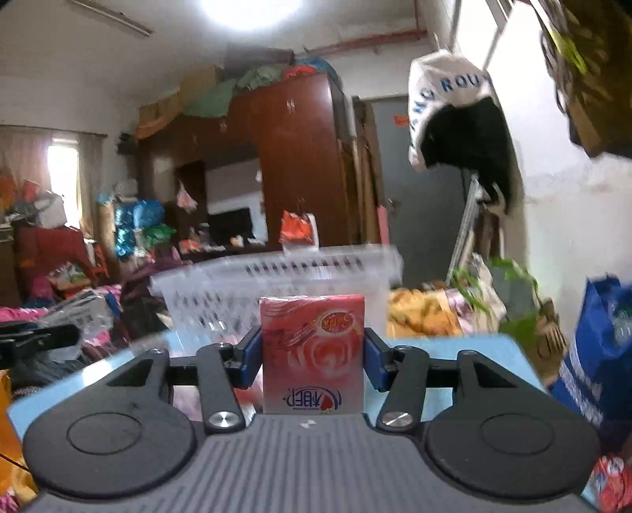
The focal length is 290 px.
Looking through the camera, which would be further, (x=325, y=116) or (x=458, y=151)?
(x=325, y=116)

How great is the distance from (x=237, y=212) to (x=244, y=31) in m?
2.133

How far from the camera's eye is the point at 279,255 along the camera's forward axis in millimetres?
454

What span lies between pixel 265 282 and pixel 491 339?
0.301 m

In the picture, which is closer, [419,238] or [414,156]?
[414,156]

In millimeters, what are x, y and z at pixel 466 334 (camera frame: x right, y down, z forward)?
(517, 238, 878)

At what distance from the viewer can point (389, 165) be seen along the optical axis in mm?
2596

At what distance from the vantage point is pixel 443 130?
1.133 m

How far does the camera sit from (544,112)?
639mm

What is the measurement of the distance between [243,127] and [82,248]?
2213 millimetres

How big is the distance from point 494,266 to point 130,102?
4872 mm

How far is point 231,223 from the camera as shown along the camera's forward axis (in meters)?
3.201

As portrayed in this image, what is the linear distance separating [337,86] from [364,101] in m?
0.336

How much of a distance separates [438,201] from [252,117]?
1.971 m

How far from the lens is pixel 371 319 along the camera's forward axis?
25.9cm

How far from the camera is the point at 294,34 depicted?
262.6 centimetres

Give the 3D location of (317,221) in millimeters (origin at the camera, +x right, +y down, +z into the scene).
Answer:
(38, -365, 2597)

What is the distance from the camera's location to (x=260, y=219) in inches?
123.95

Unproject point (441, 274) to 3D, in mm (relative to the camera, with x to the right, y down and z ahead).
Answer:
(1201, 108, 2574)

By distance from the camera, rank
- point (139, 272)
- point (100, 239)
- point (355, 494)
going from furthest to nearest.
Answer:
point (100, 239) → point (139, 272) → point (355, 494)

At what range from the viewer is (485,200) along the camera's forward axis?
4.016 ft

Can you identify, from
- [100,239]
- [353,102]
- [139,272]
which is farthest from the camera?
[100,239]

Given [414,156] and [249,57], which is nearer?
[414,156]
